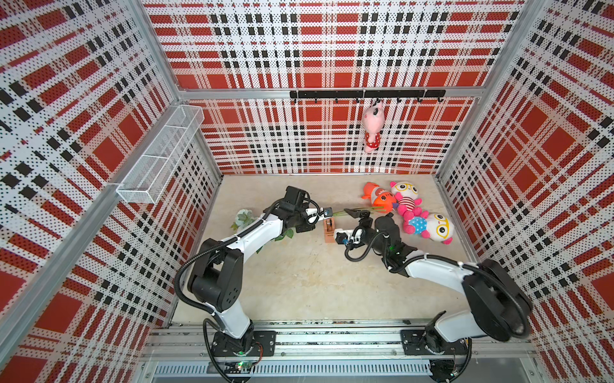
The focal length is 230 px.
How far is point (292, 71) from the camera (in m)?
0.868
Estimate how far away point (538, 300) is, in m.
0.726
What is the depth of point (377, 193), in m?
1.042
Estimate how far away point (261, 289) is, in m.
0.869
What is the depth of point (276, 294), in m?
0.857
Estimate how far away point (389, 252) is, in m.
0.681
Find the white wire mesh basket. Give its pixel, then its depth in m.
(182, 127), 0.796 m
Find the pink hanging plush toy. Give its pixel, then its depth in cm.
(373, 117), 91.5 cm
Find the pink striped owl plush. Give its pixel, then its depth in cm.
(406, 193), 106.3 cm
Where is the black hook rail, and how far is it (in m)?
(295, 94), 0.896 m
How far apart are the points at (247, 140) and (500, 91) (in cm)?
105.8
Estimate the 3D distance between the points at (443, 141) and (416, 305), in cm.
75.7
